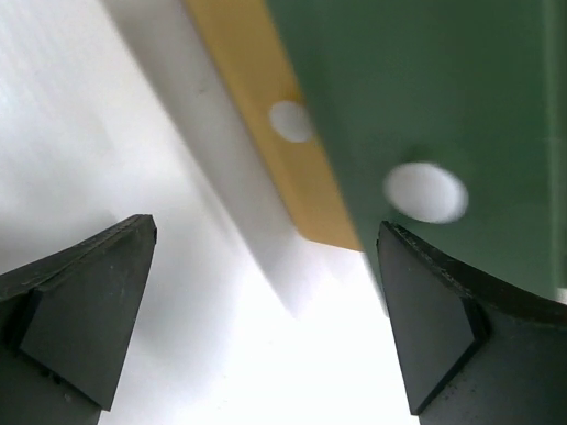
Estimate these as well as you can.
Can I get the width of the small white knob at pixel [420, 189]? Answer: 2.7 centimetres
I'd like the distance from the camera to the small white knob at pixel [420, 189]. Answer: 14.0 centimetres
